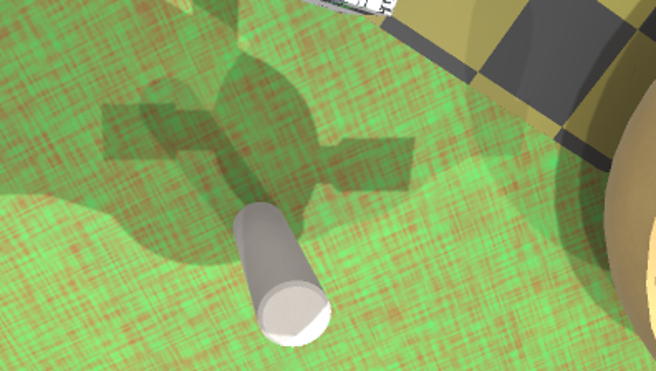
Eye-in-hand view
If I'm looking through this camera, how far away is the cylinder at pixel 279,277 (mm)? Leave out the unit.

201

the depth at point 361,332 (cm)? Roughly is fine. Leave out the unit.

31

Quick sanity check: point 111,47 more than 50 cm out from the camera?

Nope.

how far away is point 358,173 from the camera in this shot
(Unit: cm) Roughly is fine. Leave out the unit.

28

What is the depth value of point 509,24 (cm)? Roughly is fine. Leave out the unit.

28

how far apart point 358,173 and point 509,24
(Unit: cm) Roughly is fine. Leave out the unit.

9

